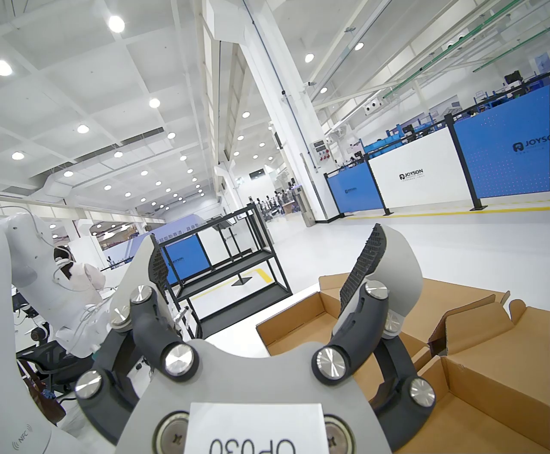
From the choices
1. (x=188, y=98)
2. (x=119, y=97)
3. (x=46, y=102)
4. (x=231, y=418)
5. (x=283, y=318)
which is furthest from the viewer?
(x=188, y=98)

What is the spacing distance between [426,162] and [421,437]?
134.68 inches

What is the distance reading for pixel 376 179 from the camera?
3606 millimetres

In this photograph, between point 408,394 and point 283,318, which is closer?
point 408,394

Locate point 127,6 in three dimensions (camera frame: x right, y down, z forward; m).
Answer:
(-1.861, -2.919, 2.516)

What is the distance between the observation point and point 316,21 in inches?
142.18

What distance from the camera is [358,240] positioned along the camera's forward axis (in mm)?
2908

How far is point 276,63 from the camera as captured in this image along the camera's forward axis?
11.354 ft

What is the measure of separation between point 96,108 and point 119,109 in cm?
37.5

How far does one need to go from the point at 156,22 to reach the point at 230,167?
133.51 inches

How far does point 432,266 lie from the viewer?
172.0cm

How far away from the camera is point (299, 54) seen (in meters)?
4.180

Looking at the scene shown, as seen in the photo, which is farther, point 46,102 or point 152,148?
point 152,148

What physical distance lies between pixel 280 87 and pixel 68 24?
306.0cm

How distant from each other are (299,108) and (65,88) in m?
3.792

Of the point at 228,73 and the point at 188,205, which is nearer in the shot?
the point at 228,73

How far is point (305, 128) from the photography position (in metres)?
3.937

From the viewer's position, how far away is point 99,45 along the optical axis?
2.728 metres

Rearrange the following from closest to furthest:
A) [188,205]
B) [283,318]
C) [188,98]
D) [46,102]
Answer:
[283,318] → [46,102] → [188,98] → [188,205]

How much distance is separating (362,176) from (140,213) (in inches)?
229.71

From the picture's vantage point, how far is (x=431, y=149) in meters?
2.663

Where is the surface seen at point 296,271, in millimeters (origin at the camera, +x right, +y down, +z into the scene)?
(379, 639, 2794)

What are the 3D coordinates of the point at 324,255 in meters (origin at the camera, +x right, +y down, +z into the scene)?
(0.789, 0.444, 2.897)
